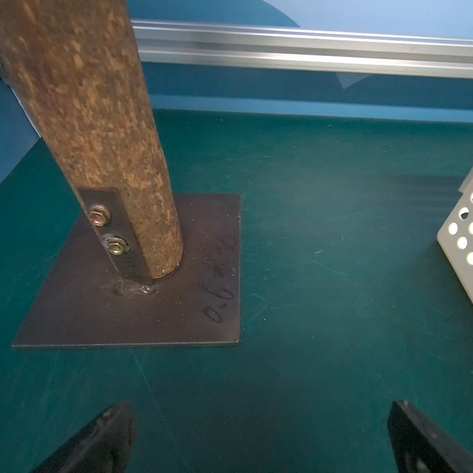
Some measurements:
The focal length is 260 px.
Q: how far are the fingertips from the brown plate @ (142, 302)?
Approximately 11.7 centimetres.
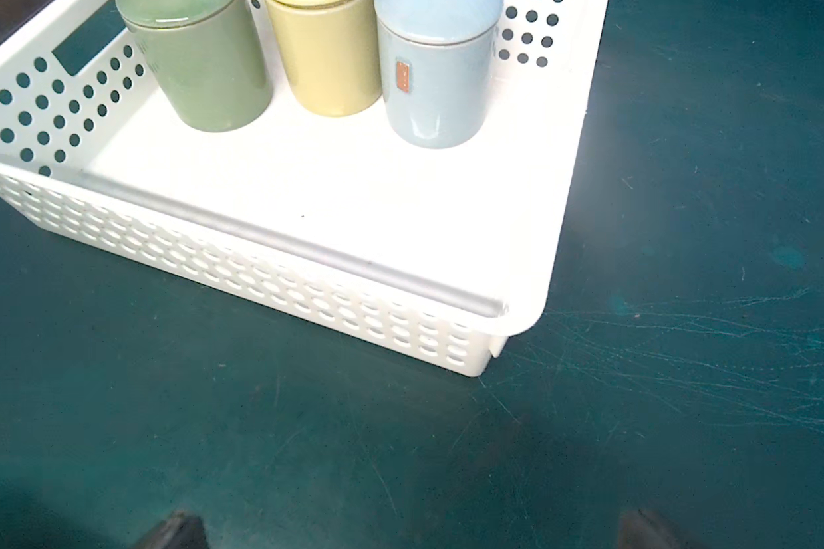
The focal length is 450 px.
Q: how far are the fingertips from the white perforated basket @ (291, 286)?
Approximately 16.4 centimetres.
